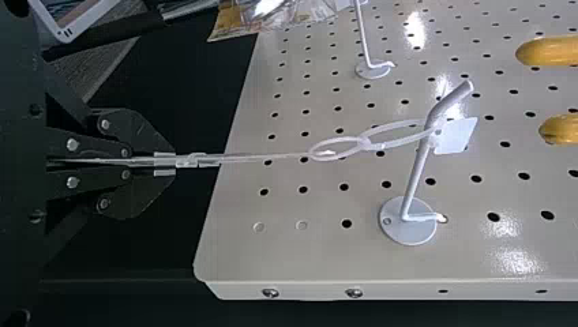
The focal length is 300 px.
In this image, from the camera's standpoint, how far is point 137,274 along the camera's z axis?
0.193 metres

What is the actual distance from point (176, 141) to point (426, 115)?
231mm

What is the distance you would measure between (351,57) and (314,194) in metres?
0.180

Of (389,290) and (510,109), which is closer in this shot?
(389,290)

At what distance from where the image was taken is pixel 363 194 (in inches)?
7.96

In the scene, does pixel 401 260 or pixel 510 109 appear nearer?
pixel 401 260

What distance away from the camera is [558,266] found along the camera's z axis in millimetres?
154

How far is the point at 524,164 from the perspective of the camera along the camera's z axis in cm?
19.7

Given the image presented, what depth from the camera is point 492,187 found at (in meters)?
0.189

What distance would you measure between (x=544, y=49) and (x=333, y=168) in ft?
0.444

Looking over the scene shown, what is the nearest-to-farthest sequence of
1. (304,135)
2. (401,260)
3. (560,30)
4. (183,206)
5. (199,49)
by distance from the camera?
1. (401,260)
2. (183,206)
3. (304,135)
4. (560,30)
5. (199,49)

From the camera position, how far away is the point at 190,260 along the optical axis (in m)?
0.194

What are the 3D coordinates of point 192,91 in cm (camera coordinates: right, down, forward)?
(-11.7, -8.2, 34.4)

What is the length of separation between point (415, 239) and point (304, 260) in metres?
0.066

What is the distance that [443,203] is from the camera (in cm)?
18.7

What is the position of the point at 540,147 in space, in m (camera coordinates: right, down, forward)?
(0.171, -0.010, 0.203)

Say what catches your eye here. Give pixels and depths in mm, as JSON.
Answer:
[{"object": "hook", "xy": [416, 169], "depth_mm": 144}, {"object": "pegboard", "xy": [462, 259], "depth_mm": 163}]

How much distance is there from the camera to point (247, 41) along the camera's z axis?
0.410m
